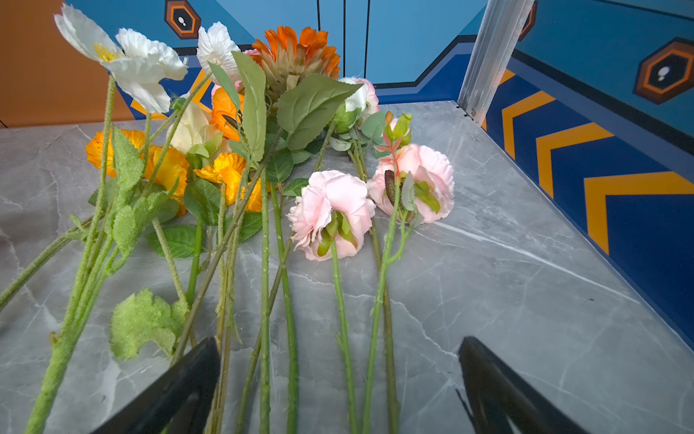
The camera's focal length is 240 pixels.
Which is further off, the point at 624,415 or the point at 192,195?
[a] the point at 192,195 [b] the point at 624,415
a
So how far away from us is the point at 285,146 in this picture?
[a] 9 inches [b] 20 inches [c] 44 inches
a
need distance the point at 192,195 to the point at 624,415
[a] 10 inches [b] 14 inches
b
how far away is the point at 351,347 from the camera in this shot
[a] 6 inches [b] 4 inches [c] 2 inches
a
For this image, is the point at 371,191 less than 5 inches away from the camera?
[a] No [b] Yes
a
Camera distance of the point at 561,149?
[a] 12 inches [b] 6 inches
a
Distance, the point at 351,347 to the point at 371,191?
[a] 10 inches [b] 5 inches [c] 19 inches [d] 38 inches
b
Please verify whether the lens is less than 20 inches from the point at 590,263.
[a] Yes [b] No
a
